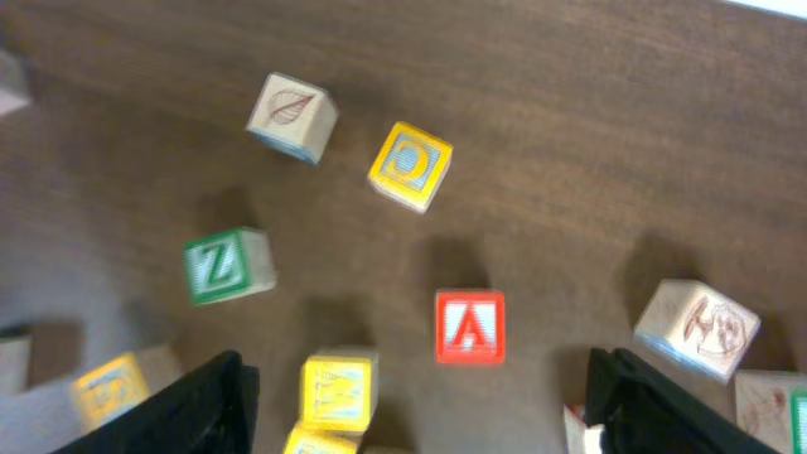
**Question:** After mirroring the image top-to-bottom, on which side of the gripper, right or left, would the cube @ [228, 259] sit?
**Answer:** left

**Question:** If the cube @ [228, 259] is handed over to where the pale neighbour block @ [772, 391] sits, which way does it travel in the image, right or left?
**Answer:** right

**Question:** Looking at a see-through print of this image from the printed side, is the pale neighbour block @ [772, 391] to the right or left of the yellow block @ [110, 390]?
**Answer:** right

